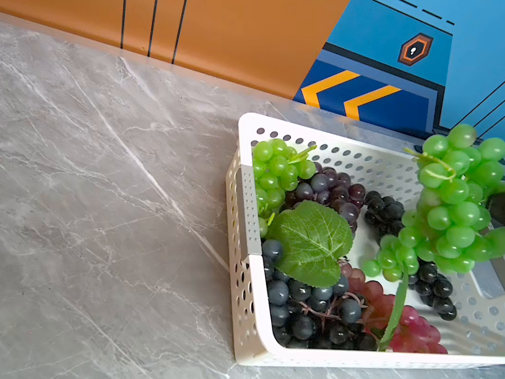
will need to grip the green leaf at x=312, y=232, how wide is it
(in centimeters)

6.6 centimeters

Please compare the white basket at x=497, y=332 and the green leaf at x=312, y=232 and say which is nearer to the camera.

the green leaf

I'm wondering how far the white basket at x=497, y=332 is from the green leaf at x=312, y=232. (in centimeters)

22.5 centimeters

